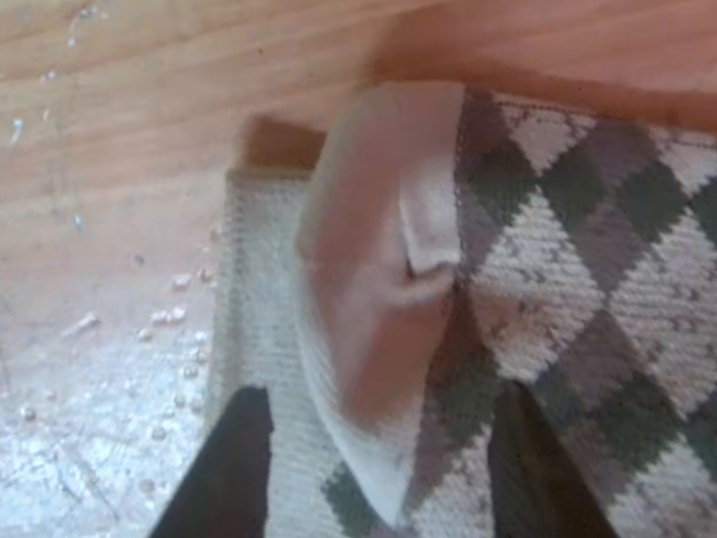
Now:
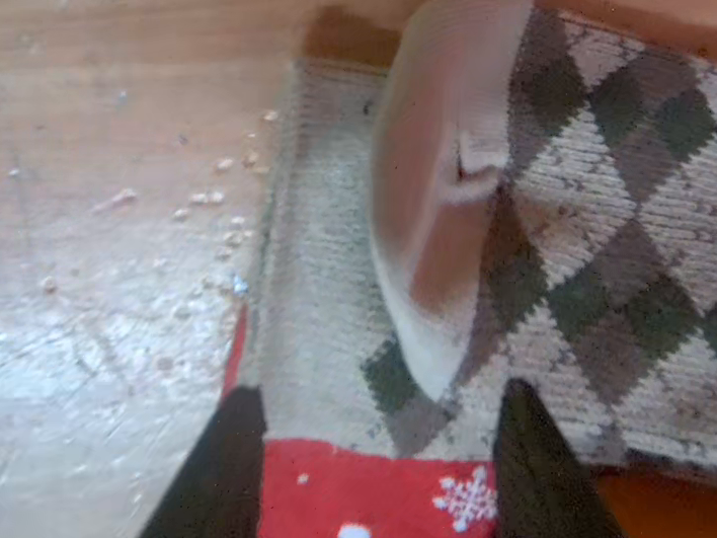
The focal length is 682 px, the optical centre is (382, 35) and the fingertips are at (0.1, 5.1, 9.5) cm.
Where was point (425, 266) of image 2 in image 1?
[364, 382]
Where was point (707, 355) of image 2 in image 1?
[693, 464]
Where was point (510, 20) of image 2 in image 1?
[444, 109]
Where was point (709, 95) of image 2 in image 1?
[675, 167]
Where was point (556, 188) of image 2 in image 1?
[515, 282]
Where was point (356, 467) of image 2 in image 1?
out of view
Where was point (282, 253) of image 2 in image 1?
[230, 373]
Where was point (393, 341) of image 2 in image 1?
[345, 463]
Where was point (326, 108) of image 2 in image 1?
[263, 219]
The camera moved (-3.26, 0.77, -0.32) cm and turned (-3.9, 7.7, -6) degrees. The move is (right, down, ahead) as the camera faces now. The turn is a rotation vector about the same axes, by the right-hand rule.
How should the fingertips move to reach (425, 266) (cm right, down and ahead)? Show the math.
In image 1: (364, 382)
Lens distortion: small
With the camera's turn undone = (364, 382) rotated by (3.9, -7.7, 6) degrees = (240, 322)
Disparity in x = 240 - 425 = -185 px
Pixels from centre = 240 - 382 = -142 px
Depth = (focal length · move right - pixels from centre · move ahead) / disparity = (682 · (-3.26) - (-142) · (-0.32)) / (-185) = (-2223.32 - 45.44) / (-185) = -2268.76 / (-185) = 12.3 cm
Right of the camera ≈ 0.8 cm
Down from the camera ≈ 3.9 cm
From the fingertips = (right, down, depth) - fingertips = (0.8, 3.9, 12.3) - (0.1, 5.1, 9.5) = (0.7, -1.2, 2.8) cm
Would the fingertips close on that exact spot? no
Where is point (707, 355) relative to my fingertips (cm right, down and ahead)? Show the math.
In image 1: (693, 464)
Lens distortion: small
With the camera's turn undone = (693, 464) rotated by (3.9, -7.7, 6) degrees = (539, 407)
Disparity in x = 539 - 707 = -168 px
Pixels from centre = 539 - 382 = 157 px
Depth = (focal length · move right - pixels from centre · move ahead) / disparity = (682 · (-3.26) - 157 · (-0.32)) / (-168) = (-2223.32 - (-50.24)) / (-168) = -2173.08 / (-168) = 12.9 cm
Right of the camera ≈ 6.2 cm
Down from the camera ≈ 5.6 cm
From the fingertips = (right, down, depth) - fingertips = (6.2, 5.6, 12.9) - (0.1, 5.1, 9.5) = (6.1, 0.5, 3.4) cm
Would the fingertips close on that exact spot? no
